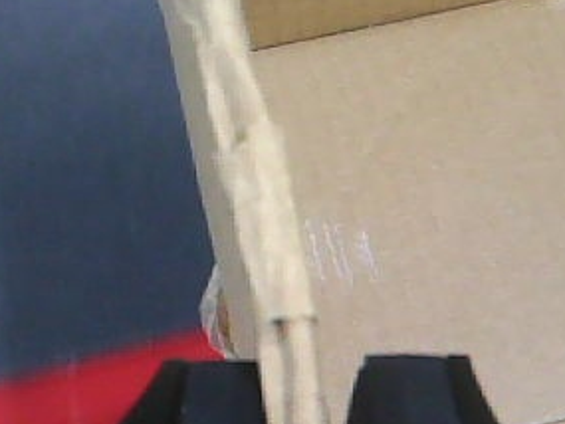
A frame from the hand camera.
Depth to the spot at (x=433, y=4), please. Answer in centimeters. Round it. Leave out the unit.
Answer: 33
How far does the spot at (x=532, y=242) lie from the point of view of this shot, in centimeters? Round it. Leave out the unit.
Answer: 31
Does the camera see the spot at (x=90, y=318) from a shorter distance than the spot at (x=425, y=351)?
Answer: no
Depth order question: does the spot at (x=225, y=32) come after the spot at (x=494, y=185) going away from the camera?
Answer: no
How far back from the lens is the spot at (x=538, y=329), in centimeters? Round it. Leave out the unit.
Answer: 30
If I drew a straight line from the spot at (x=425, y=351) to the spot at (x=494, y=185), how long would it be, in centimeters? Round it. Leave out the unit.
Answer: 6
